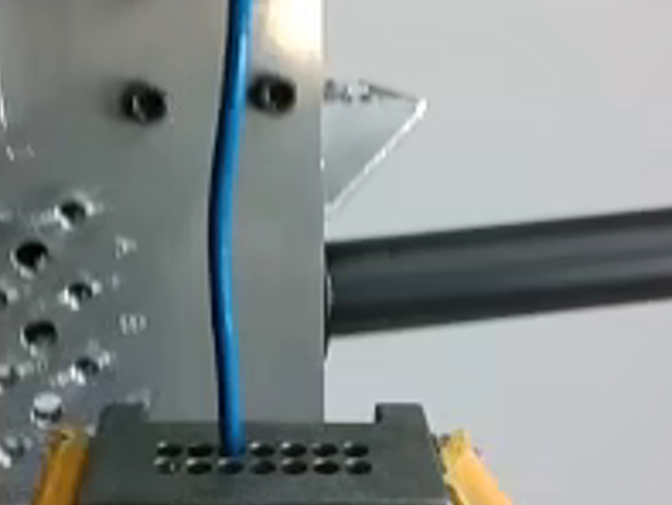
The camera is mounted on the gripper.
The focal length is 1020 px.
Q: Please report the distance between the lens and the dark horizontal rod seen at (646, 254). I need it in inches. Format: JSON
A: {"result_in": 12.7}
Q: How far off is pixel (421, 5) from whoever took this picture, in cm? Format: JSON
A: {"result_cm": 30.2}
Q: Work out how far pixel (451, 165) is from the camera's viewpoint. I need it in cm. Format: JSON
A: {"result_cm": 31.3}
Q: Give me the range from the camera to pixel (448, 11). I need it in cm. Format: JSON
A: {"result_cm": 30.5}
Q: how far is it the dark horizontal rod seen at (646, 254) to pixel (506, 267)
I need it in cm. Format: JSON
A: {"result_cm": 4.6}
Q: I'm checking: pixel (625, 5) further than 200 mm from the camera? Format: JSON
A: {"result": true}
